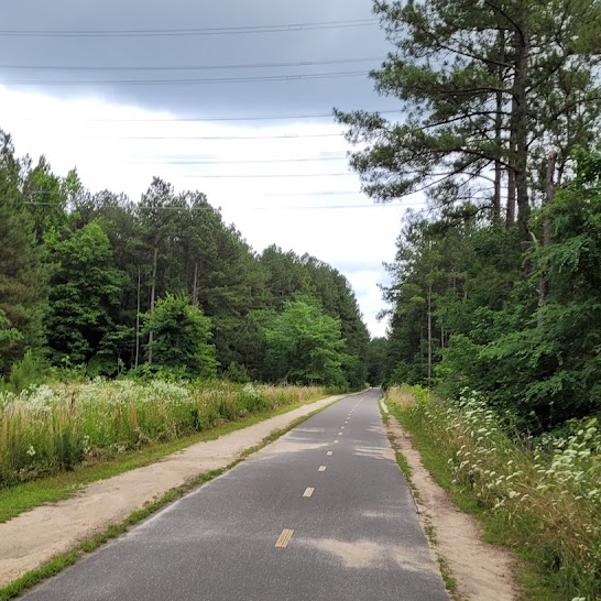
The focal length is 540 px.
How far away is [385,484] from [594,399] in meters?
3.92

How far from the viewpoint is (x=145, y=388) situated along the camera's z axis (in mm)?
15985

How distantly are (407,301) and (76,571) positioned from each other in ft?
184

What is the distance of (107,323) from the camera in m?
53.3

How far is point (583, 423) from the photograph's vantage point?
8.65 meters

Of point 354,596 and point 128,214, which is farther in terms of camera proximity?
point 128,214

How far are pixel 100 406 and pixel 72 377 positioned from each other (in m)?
13.2

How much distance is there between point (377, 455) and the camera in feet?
43.9

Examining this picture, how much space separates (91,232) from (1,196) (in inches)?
876

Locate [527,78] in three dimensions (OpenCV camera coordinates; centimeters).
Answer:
(657, -635, 1589)

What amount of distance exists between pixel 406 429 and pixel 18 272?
24.3 meters

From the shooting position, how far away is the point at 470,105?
16869mm

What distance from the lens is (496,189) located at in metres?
20.4

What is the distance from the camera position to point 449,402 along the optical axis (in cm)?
1612

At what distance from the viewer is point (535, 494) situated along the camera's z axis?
238 inches

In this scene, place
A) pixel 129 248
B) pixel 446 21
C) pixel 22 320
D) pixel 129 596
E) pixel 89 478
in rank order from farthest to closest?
pixel 129 248 > pixel 22 320 > pixel 446 21 > pixel 89 478 > pixel 129 596

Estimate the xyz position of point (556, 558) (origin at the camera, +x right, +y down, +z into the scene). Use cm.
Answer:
(262, 264, 528)

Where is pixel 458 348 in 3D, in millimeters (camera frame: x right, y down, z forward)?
(4675, 1434, 15795)

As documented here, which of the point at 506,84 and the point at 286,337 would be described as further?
the point at 286,337

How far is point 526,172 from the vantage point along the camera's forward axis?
16.0 m

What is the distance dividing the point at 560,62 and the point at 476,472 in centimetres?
1197

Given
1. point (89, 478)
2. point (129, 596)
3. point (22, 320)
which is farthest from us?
point (22, 320)
